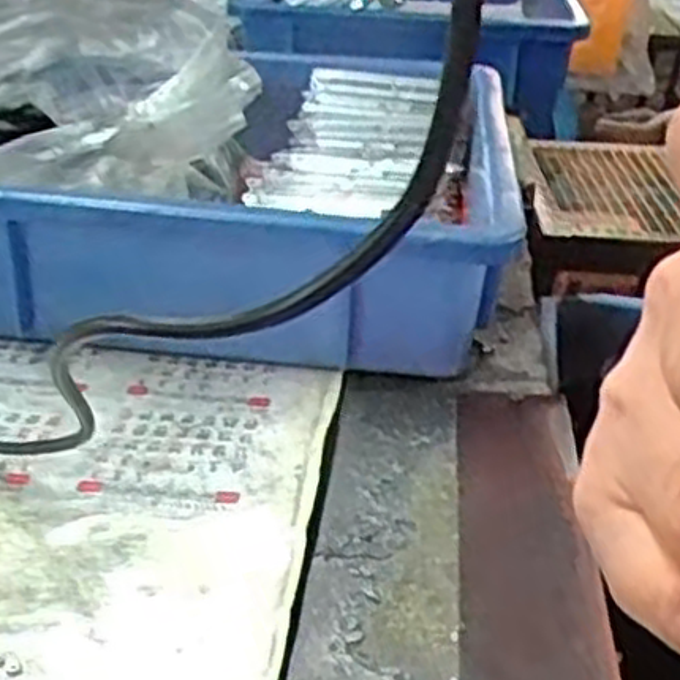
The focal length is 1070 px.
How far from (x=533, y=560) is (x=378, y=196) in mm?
283

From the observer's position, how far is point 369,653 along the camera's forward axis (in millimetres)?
331

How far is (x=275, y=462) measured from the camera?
41.9 cm

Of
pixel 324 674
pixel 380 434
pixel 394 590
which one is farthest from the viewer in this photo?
pixel 380 434

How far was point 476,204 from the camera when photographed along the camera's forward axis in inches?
23.65

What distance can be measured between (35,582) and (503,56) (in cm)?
62.3

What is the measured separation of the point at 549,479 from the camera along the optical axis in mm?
416

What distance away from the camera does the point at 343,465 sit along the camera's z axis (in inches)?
16.51

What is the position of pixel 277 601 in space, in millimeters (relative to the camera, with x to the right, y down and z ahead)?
(-20, 86, 344)

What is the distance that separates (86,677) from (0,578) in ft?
0.191

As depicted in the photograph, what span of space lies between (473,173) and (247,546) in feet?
1.033

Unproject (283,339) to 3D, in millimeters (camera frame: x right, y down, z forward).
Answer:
(-25, 0, 475)

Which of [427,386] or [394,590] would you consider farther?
[427,386]

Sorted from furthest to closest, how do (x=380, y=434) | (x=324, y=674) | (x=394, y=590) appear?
(x=380, y=434) → (x=394, y=590) → (x=324, y=674)

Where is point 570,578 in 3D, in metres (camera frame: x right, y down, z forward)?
(0.079, 0.082, 0.364)

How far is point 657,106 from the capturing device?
9.059 ft

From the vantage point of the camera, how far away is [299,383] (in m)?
0.477

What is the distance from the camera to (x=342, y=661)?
32.9 cm

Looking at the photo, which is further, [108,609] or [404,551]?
[404,551]

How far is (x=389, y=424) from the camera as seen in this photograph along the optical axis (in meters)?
0.450

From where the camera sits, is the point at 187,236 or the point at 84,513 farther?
the point at 187,236

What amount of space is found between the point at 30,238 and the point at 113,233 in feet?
0.120

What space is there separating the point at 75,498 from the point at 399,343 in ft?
0.523
